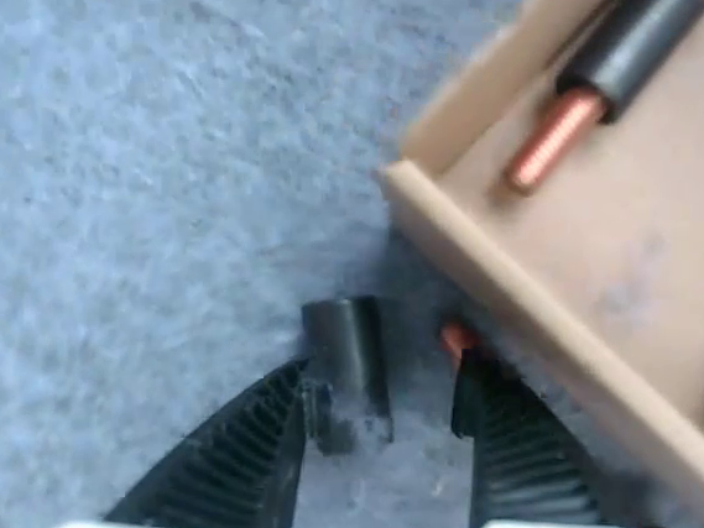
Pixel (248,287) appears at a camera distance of 142 mm.
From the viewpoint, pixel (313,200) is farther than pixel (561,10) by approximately 36 mm.
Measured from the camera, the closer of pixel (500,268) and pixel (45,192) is pixel (500,268).
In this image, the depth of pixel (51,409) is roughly 143 mm.
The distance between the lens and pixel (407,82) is 144 mm.
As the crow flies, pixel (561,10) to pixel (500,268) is 57 mm.
